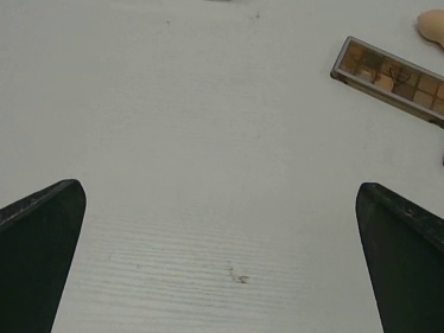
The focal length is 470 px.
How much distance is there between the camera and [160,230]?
0.39 meters

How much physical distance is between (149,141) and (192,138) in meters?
0.04

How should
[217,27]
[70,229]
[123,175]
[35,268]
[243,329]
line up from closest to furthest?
1. [35,268]
2. [70,229]
3. [243,329]
4. [123,175]
5. [217,27]

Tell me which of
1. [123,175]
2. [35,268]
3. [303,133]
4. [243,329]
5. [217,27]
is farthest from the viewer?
[217,27]

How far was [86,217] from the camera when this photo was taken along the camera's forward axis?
395 millimetres

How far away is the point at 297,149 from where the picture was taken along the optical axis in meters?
0.43

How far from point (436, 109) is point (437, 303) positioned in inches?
15.93

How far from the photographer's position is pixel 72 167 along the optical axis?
1.347 feet

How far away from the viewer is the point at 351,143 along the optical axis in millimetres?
435

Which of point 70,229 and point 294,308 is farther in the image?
point 294,308

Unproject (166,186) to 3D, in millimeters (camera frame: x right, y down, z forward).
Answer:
(-48, 17, 409)

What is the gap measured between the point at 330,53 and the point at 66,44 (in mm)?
269

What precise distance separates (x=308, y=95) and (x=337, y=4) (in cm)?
12.7

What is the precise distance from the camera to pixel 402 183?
0.42 meters

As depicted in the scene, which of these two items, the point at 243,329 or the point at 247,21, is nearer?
the point at 243,329

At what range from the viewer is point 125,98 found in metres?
0.44

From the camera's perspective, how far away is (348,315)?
37.7 cm

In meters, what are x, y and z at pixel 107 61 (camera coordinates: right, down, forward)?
(-0.112, -0.104, 0.454)

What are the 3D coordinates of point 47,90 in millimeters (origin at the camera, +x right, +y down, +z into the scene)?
(-164, -72, 437)

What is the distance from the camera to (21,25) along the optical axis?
0.46 m

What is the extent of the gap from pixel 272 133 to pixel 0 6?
1.011ft

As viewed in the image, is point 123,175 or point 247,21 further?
point 247,21

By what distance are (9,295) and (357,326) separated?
32.5 cm
